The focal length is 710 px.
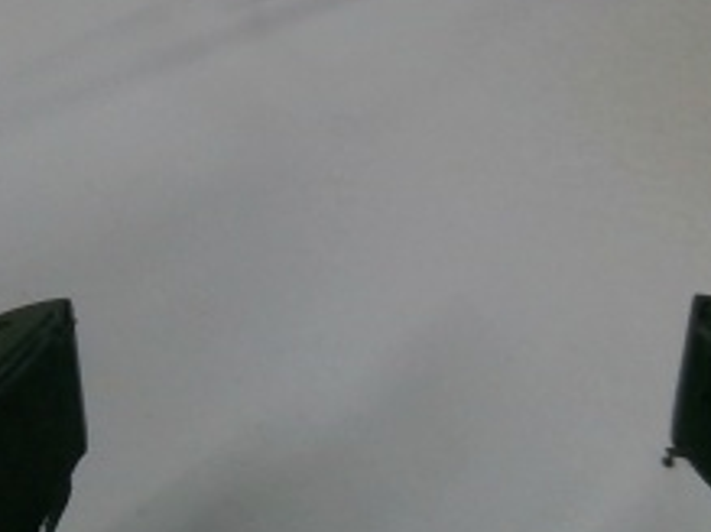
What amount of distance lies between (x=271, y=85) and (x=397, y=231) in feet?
0.210

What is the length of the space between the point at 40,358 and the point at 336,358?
0.272 ft

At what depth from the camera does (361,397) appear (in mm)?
149

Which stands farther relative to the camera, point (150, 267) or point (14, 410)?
point (150, 267)

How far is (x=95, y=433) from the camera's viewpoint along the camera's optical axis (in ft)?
0.443

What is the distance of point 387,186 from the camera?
18.9 cm

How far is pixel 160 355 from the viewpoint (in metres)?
0.148

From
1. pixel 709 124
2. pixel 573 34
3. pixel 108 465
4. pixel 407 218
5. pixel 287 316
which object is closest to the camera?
pixel 108 465

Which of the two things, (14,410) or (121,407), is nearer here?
(14,410)

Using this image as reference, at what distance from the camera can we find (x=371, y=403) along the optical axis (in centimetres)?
14.8

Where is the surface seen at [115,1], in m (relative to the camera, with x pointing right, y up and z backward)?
(-0.078, 0.086, -0.225)

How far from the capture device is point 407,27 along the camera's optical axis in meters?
0.237

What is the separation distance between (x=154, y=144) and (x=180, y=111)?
15 millimetres

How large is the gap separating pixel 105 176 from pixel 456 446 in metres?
0.109

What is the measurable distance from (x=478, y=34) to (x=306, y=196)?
0.321ft

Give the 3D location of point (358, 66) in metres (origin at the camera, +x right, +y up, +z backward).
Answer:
(0.001, 0.062, -0.220)

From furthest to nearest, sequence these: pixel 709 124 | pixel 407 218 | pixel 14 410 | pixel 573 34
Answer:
pixel 573 34, pixel 709 124, pixel 407 218, pixel 14 410

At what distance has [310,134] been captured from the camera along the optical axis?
198 mm

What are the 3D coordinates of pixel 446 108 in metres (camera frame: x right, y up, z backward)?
(0.026, 0.047, -0.213)

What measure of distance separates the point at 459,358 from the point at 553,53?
0.127 meters

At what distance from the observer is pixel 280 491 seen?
0.134 meters

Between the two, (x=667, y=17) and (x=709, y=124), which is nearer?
(x=709, y=124)

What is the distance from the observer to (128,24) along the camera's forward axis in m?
0.218
